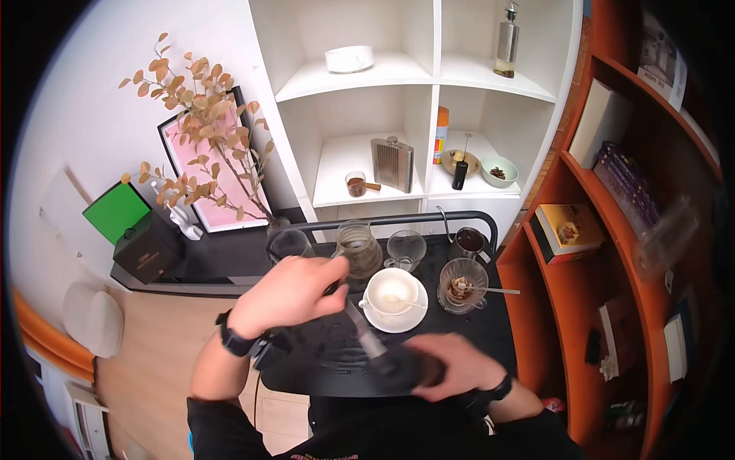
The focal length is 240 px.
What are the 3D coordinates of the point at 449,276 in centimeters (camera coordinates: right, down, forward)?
(16.7, 7.3, 47.0)

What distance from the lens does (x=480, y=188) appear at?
0.688 metres

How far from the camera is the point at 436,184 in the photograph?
70.6 cm

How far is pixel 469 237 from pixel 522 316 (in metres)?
0.585

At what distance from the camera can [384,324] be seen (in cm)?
49.0

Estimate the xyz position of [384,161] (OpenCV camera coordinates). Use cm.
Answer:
(4.1, -22.5, 63.6)

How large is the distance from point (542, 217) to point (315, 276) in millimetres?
740

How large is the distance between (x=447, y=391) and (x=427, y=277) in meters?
0.342

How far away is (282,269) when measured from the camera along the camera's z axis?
0.252 metres

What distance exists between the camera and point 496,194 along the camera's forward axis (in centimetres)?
68.4

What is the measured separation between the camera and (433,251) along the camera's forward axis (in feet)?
1.992

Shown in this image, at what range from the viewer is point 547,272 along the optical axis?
59.8 cm

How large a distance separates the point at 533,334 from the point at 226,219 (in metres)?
1.695

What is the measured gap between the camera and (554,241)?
1.846 feet

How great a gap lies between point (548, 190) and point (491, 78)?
0.393 m

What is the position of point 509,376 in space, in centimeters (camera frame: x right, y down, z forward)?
(21.6, 21.0, 27.2)

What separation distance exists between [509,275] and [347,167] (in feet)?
2.614

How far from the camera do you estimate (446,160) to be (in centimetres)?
71.7
